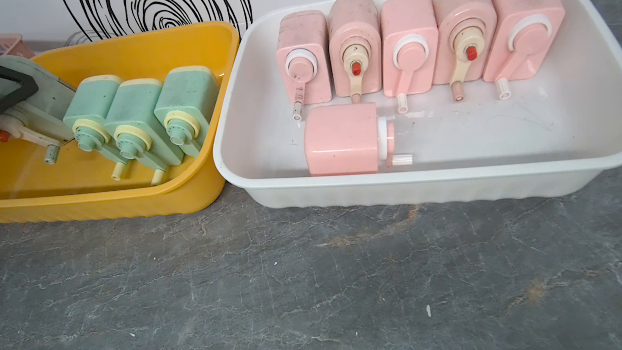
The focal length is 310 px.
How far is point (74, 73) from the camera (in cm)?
46.6
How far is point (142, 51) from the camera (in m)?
0.435
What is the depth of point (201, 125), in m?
0.335
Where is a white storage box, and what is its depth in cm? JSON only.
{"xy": [525, 146], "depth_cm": 30.7}
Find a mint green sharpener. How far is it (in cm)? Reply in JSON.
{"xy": [189, 94], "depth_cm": 32.3}
